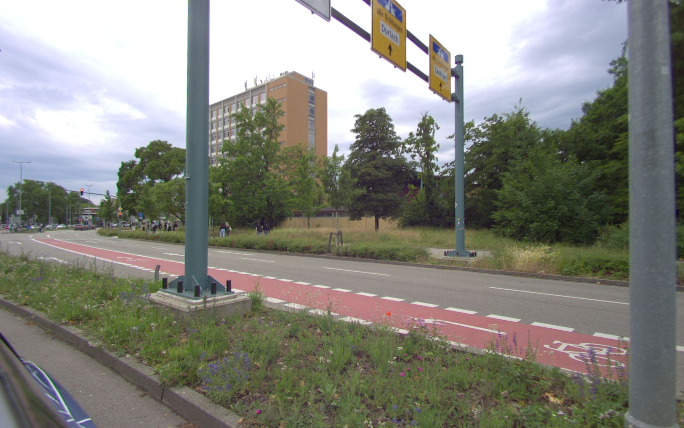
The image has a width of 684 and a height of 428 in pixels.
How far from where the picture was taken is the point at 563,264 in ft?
35.8

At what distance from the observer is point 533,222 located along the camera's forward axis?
65.7 feet

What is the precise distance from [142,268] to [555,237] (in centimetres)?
1920

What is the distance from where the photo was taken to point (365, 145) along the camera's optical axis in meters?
31.7

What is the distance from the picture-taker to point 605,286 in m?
9.27

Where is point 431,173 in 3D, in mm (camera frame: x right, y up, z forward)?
(9077, 3670, 34036)

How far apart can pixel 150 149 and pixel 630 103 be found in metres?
89.3

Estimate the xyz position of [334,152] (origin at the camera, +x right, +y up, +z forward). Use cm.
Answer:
(-12, 304, 1837)

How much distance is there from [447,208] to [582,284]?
962 inches

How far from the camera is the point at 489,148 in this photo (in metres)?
31.3

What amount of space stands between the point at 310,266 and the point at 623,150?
893 inches

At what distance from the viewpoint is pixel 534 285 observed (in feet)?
31.2

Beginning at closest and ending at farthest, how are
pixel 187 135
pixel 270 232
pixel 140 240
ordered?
pixel 187 135, pixel 270 232, pixel 140 240

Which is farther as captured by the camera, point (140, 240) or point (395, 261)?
point (140, 240)

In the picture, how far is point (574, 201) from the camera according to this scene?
60.3ft

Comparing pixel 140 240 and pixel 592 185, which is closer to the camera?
pixel 592 185

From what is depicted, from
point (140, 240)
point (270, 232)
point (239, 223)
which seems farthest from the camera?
point (239, 223)

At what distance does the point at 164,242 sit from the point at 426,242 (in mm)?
23476

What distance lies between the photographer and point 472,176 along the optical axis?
107ft

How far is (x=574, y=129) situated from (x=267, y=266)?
84.4 ft

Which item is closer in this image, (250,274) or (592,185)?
(250,274)

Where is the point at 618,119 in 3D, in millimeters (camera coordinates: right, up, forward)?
(18570, 5976, 23396)

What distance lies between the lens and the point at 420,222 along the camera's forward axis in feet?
117
